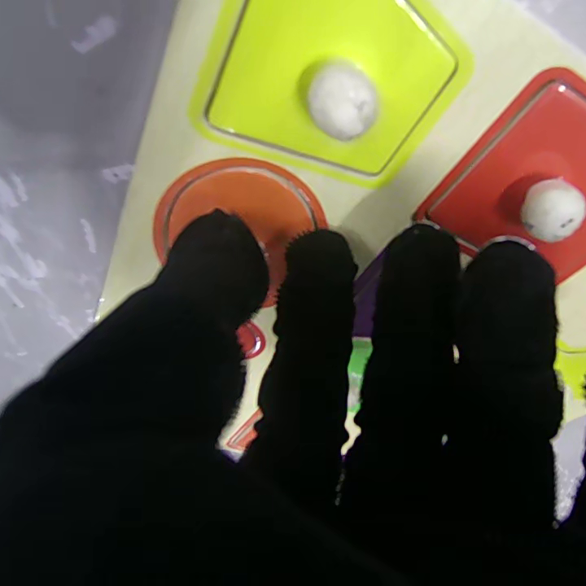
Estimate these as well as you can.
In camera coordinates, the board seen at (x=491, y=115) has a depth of 3.7 in.
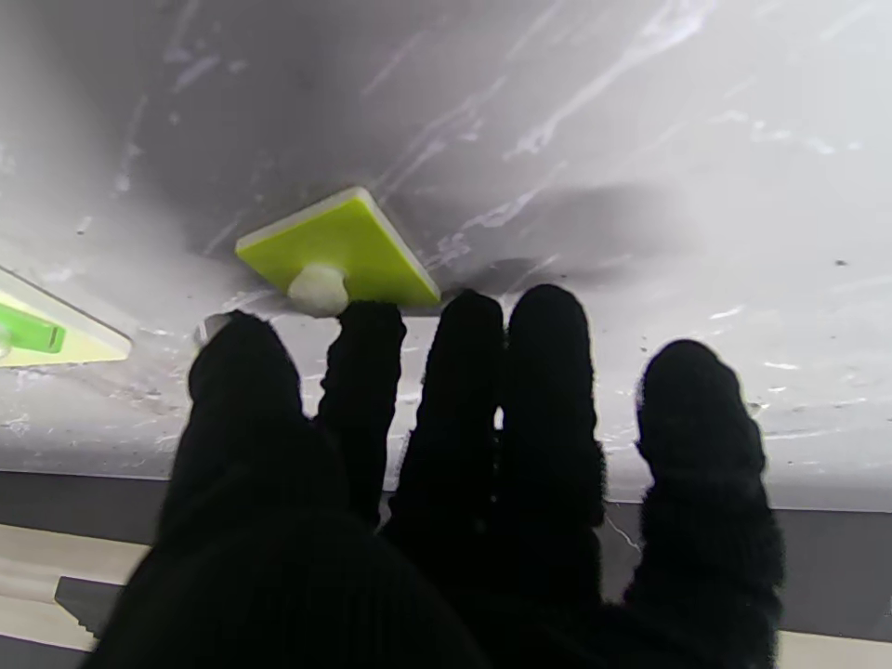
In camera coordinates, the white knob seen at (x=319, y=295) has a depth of 4.8 in.
